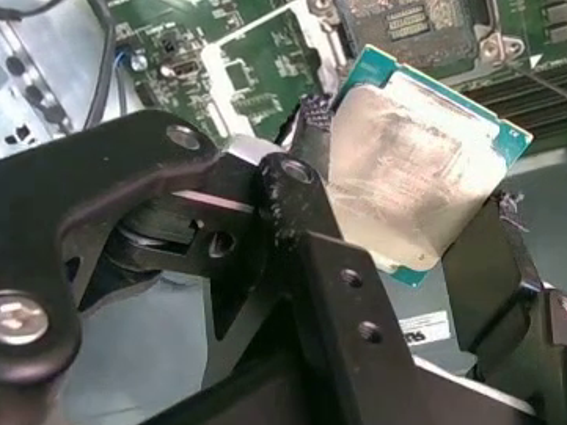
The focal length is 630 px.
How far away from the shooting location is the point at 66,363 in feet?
0.21

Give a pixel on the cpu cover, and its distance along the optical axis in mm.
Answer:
(253,72), 320 mm

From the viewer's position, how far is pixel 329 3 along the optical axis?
288 millimetres

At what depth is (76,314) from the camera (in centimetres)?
6.9

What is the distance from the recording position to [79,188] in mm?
85

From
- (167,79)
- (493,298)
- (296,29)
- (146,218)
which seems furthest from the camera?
(167,79)

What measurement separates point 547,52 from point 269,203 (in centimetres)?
24.3

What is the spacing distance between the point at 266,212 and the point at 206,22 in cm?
22.7

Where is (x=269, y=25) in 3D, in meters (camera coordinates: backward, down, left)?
(-0.305, -0.090, 0.006)

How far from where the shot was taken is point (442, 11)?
286 millimetres

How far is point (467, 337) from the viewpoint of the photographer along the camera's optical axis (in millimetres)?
128

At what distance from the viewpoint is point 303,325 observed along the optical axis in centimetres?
8.1

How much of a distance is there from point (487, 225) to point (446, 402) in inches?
2.69

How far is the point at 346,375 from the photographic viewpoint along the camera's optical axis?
0.228 ft

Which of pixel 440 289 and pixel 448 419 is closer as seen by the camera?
pixel 448 419

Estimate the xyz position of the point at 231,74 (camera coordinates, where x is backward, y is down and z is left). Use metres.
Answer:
(-0.322, -0.070, 0.025)

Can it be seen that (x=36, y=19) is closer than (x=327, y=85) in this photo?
No

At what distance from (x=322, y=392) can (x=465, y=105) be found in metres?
0.09
